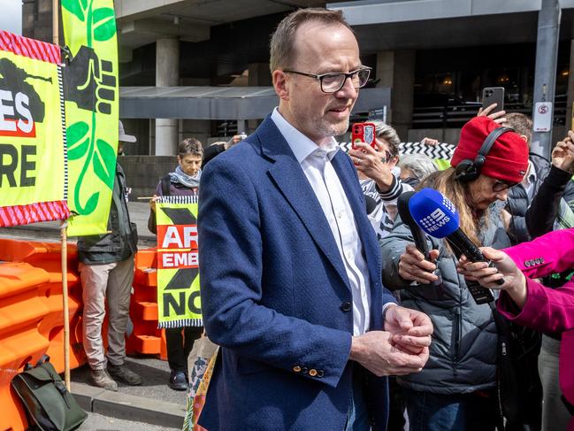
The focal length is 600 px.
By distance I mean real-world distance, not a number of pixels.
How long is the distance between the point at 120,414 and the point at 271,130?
3.38 m

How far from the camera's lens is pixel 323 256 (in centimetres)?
170

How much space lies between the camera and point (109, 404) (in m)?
4.50

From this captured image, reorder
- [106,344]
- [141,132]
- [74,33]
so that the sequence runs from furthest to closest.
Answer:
[141,132], [106,344], [74,33]

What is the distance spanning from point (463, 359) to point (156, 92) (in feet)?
63.8

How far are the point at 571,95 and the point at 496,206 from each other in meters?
15.3

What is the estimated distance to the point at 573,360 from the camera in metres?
2.18

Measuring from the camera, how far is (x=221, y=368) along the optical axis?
187cm

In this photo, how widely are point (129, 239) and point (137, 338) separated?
44.7 inches

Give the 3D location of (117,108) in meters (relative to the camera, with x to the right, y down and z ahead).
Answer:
(-1.34, -0.85, 4.72)

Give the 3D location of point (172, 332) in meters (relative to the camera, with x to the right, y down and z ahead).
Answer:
(-0.96, 0.97, 4.96)

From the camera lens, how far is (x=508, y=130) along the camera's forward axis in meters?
2.59

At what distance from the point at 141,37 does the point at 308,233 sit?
24.7 metres

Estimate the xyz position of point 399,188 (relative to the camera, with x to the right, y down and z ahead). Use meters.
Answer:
(0.63, -0.15, 3.33)

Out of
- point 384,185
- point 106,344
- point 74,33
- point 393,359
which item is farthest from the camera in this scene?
point 106,344

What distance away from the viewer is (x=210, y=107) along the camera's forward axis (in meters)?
18.7

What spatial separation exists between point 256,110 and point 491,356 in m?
15.8

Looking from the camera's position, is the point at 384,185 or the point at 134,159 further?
the point at 134,159

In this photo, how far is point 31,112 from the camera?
393cm

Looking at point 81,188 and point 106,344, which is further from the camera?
point 106,344

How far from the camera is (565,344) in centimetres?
222

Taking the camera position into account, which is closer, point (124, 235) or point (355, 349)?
point (355, 349)

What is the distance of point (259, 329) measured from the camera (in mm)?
1561
